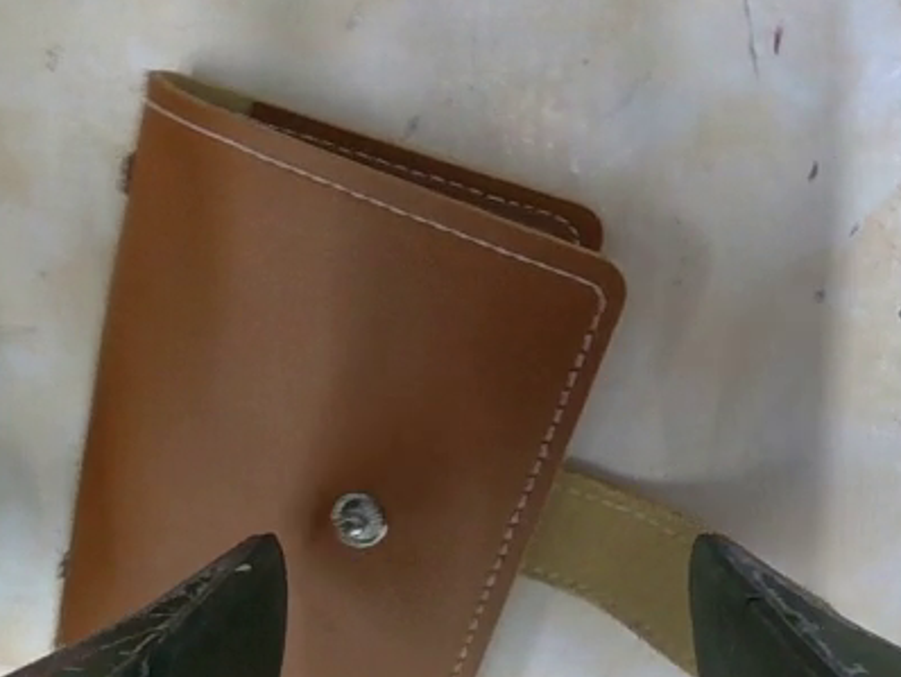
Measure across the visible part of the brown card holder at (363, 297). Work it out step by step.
Actual span ≈ 7.4 cm
Edge pixels: (98, 379), (537, 521)
Apparent span = √((537 − 98)² + (521 − 379)²) = 461 px
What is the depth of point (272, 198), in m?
0.14
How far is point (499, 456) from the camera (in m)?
0.14
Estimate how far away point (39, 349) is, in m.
0.17
